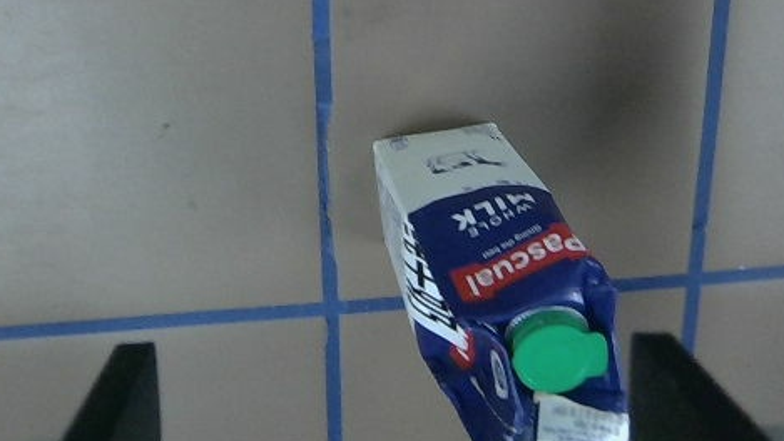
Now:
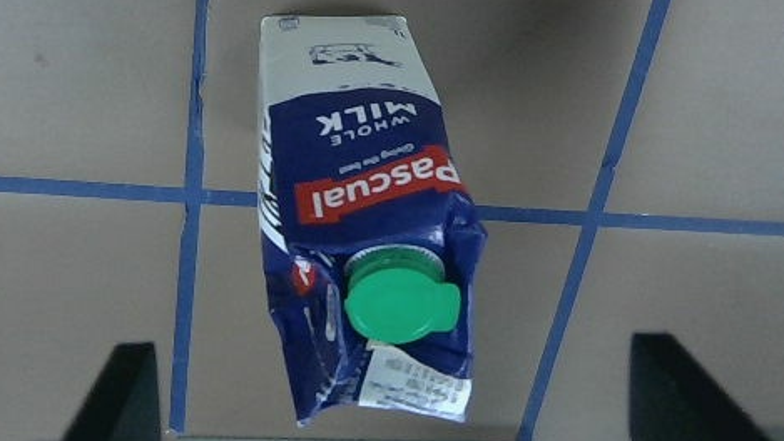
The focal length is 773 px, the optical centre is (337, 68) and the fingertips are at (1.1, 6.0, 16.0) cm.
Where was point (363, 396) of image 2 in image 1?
[540, 440]
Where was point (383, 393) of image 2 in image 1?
[557, 435]
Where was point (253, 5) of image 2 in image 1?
[365, 133]
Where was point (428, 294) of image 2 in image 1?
[580, 345]
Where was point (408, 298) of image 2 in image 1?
[563, 350]
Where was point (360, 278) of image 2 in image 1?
[521, 339]
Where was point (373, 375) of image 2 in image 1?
[544, 422]
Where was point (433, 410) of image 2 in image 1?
out of view
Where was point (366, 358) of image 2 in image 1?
[535, 409]
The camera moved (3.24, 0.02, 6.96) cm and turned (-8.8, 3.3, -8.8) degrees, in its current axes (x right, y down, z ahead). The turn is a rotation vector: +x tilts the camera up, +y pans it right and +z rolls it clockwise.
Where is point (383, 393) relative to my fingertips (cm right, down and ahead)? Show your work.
Same point in image 1: (557, 435)
Lens distortion: small
With the camera's turn undone = (557, 435) rotated by (8.8, -3.3, 8.8) degrees = (453, 319)
Disparity in y = 319 - 393 = -74 px
Pixels from centre = 319 - 68 = 251 px
Depth = (focal length · move down - pixels from centre · move ahead) / disparity = (773 · 0.02 - 251 · 6.96) / (-74) = (15.46 - 1746.96) / (-74) = -1731.5 / (-74) = 23.4 cm
Right of the camera = (x - centre x) · depth / focal length = (383 - 337) · 23.4 / 773 = 1.4 cm
Down from the camera = (y - centre y) · depth / focal length = (393 - 68) · 23.4 / 773 = 9.8 cm
From the fingertips = (right, down, depth) - fingertips = (1.4, 9.8, 23.4) - (1.1, 6.0, 16.0) = (0.3, 3.8, 7.4) cm
Between the fingers? no
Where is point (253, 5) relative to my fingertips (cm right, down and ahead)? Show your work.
Same point in image 1: (365, 133)
Lens distortion: small
With the camera's turn undone = (365, 133) rotated by (8.8, -3.3, 8.8) degrees = (319, 15)
Disparity in x = 319 - 253 = 66 px
Pixels from centre = 319 - 337 = -18 px
Depth = (focal length · move right - pixels from centre · move ahead) / disparity = (773 · 3.24 - (-18) · 6.96) / 66 = (2504.52 - (-125.28)) / 66 = 2629.8 / 66 = 39.8 cm
Right of the camera = (x - centre x) · depth / focal length = (253 - 337) · 39.8 / 773 = -4.3 cm
Down from the camera = (y - centre y) · depth / focal length = (5 - 68) · 39.8 / 773 = -3.2 cm
From the fingertips = (right, down, depth) - fingertips = (-4.3, -3.2, 39.8) - (1.1, 6.0, 16.0) = (-5.4, -9.2, 23.8) cm
Between the fingers? no
